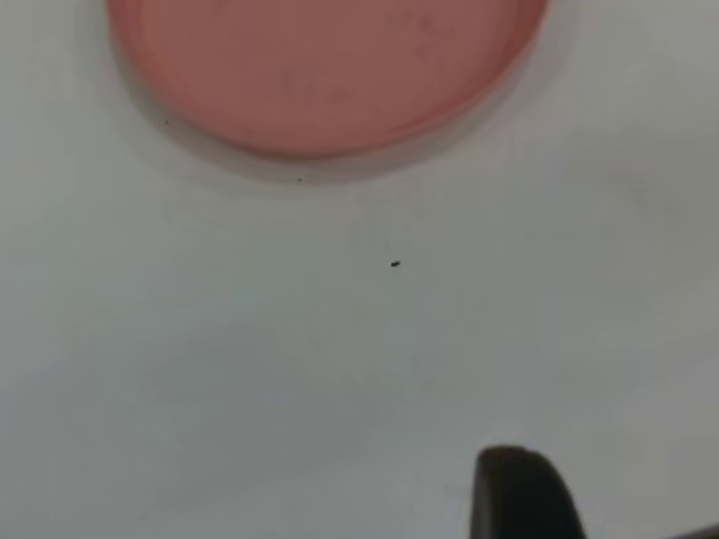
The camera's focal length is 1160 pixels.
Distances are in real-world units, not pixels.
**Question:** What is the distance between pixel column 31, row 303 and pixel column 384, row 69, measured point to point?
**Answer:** Straight line: 183 millimeters.

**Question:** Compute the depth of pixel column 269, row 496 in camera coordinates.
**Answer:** Around 434 millimeters.

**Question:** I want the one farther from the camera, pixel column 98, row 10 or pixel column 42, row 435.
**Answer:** The more distant is pixel column 98, row 10.

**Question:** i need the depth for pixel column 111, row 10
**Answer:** Looks like 518 millimeters.

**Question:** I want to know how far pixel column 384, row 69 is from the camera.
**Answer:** I'd say 516 millimeters.

